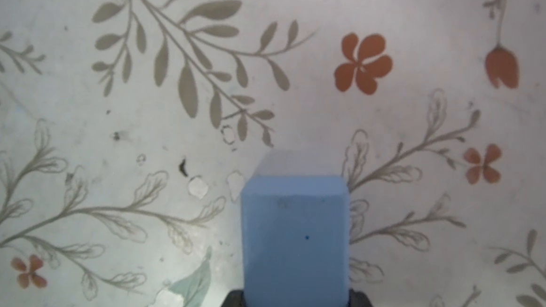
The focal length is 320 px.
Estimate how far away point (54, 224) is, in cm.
10.2
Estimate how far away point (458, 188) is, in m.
0.095
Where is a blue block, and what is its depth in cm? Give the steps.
Position in the image: (296, 215)
Endpoints: (244, 290), (348, 290)
Size in pixels = 348 − 244 = 104 px
Real size ≈ 2.8 cm
Distance from the camera = focal length × real size ÷ size in pixels = 320 × 2.8 ÷ 104 = 8.6 cm
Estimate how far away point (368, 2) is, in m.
0.088
